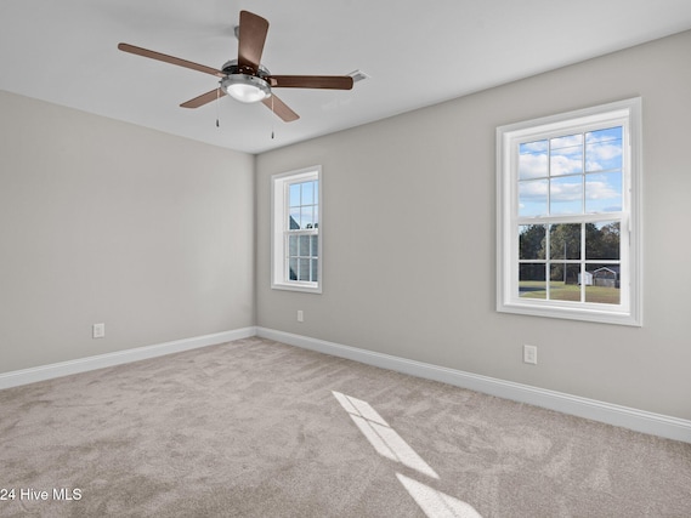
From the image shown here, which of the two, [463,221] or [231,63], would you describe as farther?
[463,221]

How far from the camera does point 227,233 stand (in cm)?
506

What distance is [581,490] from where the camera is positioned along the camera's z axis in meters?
1.82

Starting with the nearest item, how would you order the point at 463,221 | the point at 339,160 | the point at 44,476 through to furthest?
the point at 44,476 → the point at 463,221 → the point at 339,160

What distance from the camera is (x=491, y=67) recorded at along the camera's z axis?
2743mm

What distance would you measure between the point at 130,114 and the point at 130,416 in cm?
286

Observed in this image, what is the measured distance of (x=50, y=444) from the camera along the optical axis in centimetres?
235

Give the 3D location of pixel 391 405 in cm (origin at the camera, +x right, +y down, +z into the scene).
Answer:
(36, 113, 288)

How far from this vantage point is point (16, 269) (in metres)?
3.42

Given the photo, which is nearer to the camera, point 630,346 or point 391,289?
point 630,346

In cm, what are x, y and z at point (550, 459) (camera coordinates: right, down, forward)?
(117, 114, 209)

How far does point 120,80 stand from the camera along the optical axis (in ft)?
10.1

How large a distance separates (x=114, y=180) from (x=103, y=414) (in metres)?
2.39

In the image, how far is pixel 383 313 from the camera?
3878 mm

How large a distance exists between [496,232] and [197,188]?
354 centimetres

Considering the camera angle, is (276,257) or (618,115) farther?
(276,257)

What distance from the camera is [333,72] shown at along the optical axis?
2869 millimetres

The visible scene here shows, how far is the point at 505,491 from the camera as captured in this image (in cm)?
182

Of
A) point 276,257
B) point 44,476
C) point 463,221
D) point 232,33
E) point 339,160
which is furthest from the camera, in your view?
point 276,257

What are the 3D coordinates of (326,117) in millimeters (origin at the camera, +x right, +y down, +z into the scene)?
(-191, -1444, 3833)

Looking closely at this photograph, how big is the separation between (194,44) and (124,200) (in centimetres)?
221

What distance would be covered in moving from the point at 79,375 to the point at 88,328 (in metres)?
0.45

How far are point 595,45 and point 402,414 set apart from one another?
2844 mm
